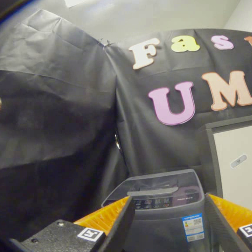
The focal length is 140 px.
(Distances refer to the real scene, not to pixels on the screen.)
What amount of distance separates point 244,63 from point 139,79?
712 mm

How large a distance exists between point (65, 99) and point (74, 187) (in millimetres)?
439

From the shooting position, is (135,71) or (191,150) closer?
(191,150)

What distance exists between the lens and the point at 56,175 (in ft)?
1.66

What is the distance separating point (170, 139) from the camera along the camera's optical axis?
0.71 metres

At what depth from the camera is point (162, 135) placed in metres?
0.73

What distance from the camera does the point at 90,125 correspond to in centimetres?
74.8

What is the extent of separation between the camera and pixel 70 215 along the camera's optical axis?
48.0 cm

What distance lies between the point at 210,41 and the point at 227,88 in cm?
46.3

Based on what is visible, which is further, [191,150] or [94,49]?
[94,49]

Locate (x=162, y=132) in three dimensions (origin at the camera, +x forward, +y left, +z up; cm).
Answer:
(73.0, -18.6, -4.1)

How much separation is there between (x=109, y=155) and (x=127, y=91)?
426mm

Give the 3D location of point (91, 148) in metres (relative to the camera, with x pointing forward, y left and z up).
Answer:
(0.734, 0.184, -0.127)

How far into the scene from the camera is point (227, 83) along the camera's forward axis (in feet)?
2.10

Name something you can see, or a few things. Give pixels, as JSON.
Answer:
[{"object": "washing machine", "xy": [160, 221]}]

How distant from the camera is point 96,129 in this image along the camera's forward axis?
2.560 ft

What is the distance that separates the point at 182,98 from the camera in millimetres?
712
